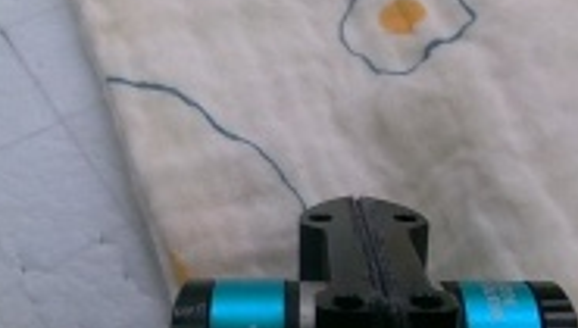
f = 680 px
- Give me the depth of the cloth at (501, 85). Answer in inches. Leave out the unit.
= 6
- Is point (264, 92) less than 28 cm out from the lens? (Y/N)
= Y.
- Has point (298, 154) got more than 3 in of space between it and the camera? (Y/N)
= Y.
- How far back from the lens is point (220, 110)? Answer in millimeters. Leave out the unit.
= 129
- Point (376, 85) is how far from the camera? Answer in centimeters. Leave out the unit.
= 14
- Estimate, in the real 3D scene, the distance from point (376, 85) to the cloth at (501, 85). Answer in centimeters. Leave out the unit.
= 3
